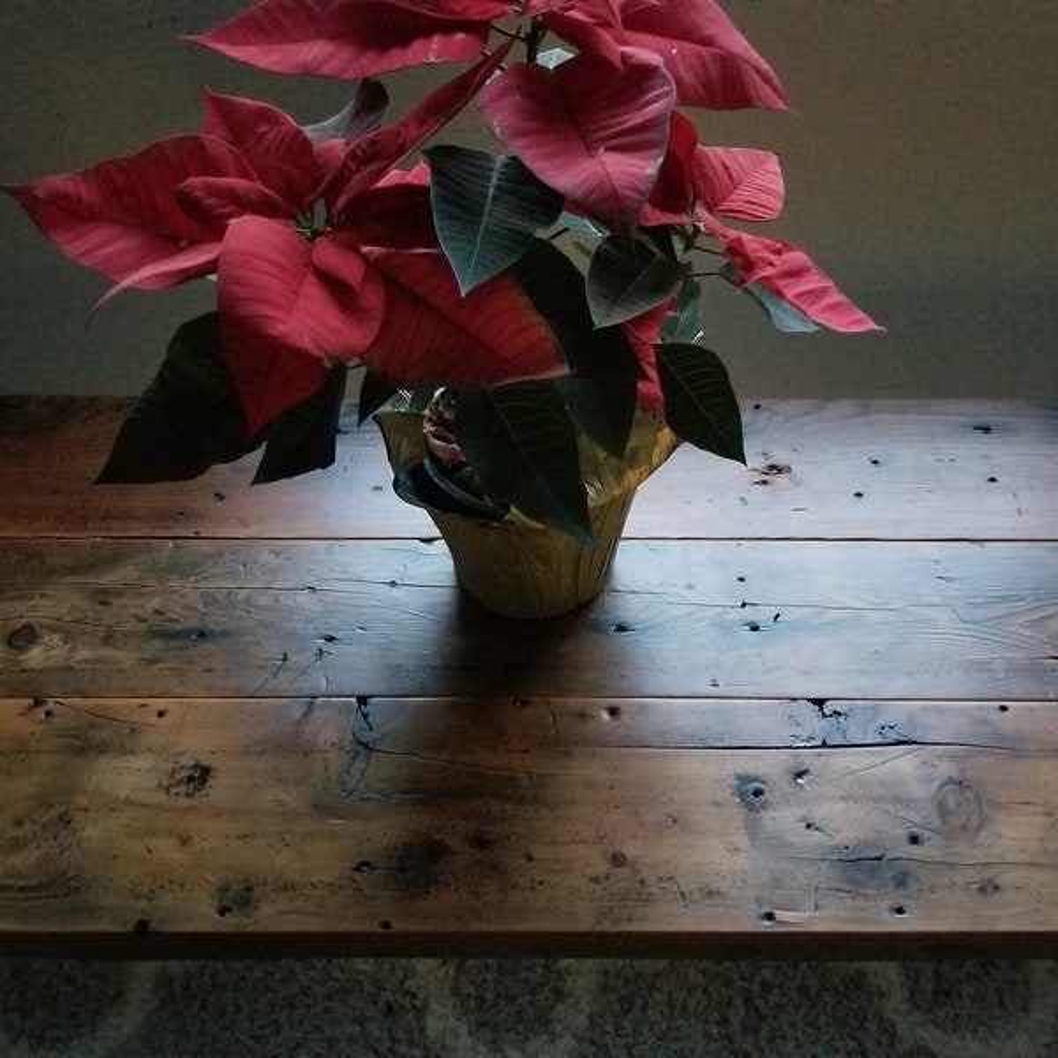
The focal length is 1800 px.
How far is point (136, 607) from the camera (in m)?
1.215
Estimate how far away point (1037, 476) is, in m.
1.293
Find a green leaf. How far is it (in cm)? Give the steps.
Location: (584, 348)
Edges: (536, 240), (623, 454)
Apparent size = √((623 - 536)² + (454 - 240)²) = 231 px
True size ≈ 12.1 cm
Depth = focal length × true size / apparent size = 1800 × 12.1 / 231 = 94.3 cm
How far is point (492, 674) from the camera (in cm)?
116.0
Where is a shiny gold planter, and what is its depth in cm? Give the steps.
Location: (533, 547)
Edges: (448, 543), (674, 448)
Apparent size = √((674 - 448)² + (543 - 448)²) = 245 px
True size ≈ 15.2 cm
Depth = focal length × true size / apparent size = 1800 × 15.2 / 245 = 111.7 cm
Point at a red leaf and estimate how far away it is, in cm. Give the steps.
Location: (291, 311)
Edges: (270, 420), (300, 235)
Apparent size = √((300 - 270)² + (420 - 235)²) = 187 px
True size ≈ 9.0 cm
Depth = focal length × true size / apparent size = 1800 × 9.0 / 187 = 86.6 cm
